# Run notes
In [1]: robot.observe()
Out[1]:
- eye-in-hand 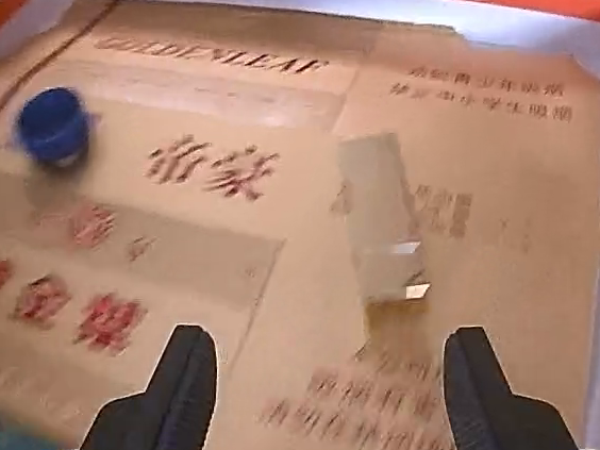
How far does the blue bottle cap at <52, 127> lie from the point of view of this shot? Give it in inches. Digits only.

9.6

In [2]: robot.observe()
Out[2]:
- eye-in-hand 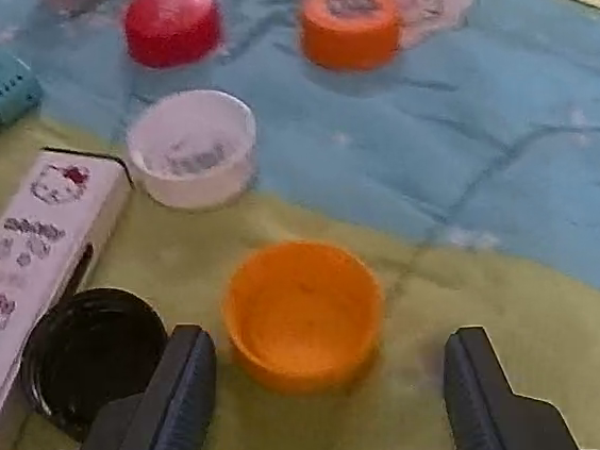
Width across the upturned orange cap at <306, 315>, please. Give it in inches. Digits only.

1.2

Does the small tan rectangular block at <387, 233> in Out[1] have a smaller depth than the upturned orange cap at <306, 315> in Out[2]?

nope

